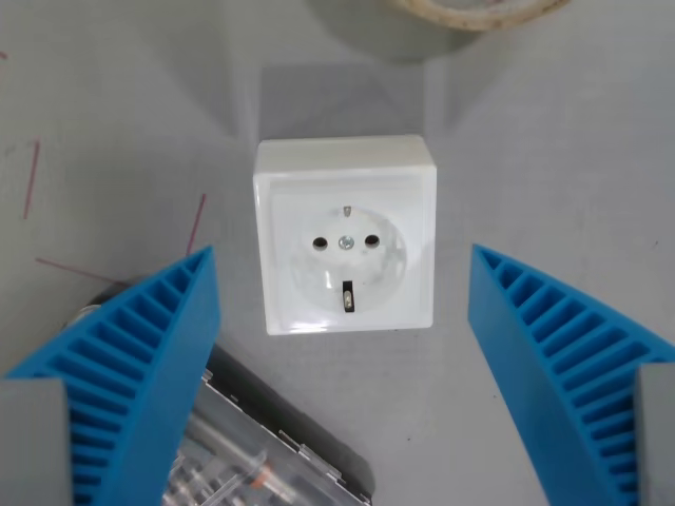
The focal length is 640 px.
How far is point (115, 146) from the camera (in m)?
0.248
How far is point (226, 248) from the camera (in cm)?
26.7
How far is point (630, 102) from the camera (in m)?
0.248
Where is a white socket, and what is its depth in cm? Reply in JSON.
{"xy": [345, 206], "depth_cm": 21.0}
